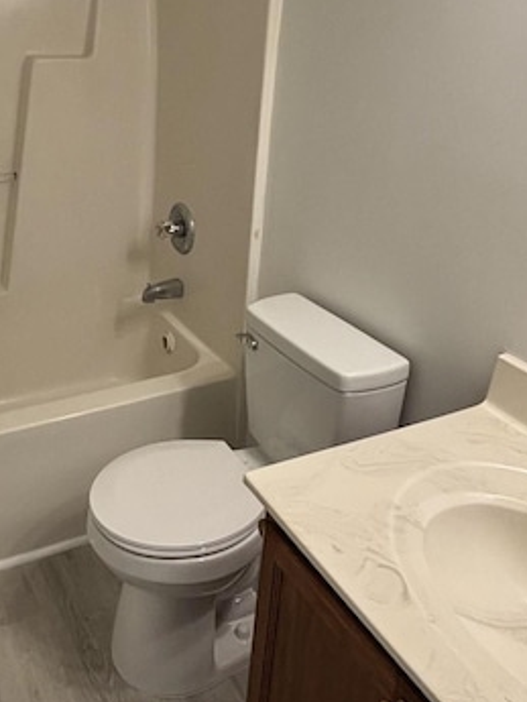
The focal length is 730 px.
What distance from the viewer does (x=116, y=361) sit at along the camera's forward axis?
8.48ft

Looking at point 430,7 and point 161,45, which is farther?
point 161,45

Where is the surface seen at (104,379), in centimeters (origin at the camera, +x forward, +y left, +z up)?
(258, 58, -9)

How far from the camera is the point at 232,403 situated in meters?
2.19

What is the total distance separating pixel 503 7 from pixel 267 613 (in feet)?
3.46

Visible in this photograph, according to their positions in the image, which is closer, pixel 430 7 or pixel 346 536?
pixel 346 536

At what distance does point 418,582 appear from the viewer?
1022 mm

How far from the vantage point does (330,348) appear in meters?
1.60

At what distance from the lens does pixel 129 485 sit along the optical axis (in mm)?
1645

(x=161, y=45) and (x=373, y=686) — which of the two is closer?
(x=373, y=686)

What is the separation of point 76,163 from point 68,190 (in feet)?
0.31

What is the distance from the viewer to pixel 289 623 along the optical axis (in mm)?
1168

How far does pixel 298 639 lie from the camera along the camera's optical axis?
1156 mm

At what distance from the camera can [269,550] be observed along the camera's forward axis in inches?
46.2

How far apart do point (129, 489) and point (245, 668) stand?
0.54m

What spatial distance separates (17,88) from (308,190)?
107cm

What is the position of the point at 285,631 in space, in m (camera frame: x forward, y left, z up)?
(1.19, -0.02, -0.40)

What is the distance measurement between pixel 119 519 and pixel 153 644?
32 centimetres

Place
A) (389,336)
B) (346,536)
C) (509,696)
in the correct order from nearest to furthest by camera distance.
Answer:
(509,696), (346,536), (389,336)

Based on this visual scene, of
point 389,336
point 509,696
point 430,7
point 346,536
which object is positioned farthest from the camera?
point 389,336

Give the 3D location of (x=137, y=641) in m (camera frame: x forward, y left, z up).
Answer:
(1.70, 0.29, -0.62)

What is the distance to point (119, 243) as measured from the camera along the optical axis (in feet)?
8.19

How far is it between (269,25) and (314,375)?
0.86 meters
